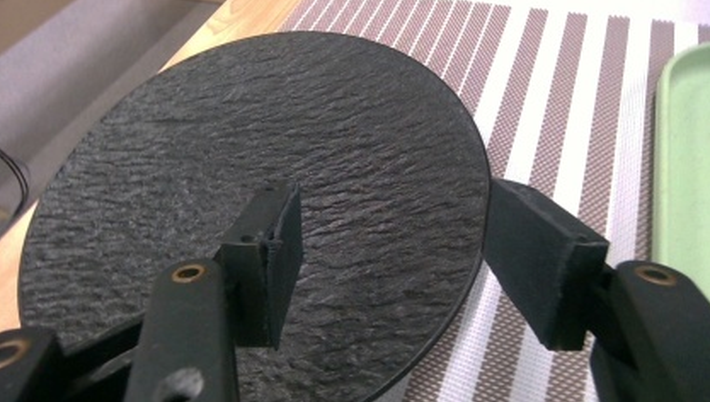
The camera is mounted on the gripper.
Based on this photo, what's the distance between point column 329, row 220 and the plate at column 249, row 125? Round it.
8 cm
Does the gap between the lens and point column 504, row 101 exceed 40 cm? (yes/no)
no
Work out how far the plate at column 249, row 125 is from the camera's viewpoint. Round it.
20 cm
